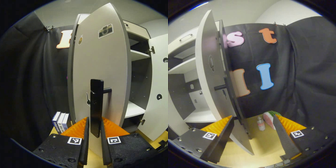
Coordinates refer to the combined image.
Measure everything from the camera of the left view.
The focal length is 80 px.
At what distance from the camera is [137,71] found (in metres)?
0.43

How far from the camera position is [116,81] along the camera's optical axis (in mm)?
107

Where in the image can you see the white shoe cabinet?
(136, 56)

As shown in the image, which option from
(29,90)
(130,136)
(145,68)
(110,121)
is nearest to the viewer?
(130,136)

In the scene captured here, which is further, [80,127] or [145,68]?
[145,68]

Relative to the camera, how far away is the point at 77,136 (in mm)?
72

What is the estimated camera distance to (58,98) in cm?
69.3

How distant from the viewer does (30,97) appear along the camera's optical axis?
535 millimetres

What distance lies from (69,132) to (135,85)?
0.55m

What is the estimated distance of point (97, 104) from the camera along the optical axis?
10.3 centimetres

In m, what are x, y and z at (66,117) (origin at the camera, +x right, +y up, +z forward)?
(-0.121, -0.244, 0.432)

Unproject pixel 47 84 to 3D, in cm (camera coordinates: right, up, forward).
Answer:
(-35.6, -0.5, 66.0)

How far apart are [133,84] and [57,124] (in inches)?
24.09

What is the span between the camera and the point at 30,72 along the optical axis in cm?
53.6

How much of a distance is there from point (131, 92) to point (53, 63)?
29.47 inches

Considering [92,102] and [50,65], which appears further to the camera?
[50,65]

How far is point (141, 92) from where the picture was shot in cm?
38.8

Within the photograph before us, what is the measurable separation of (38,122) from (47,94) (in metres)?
0.36
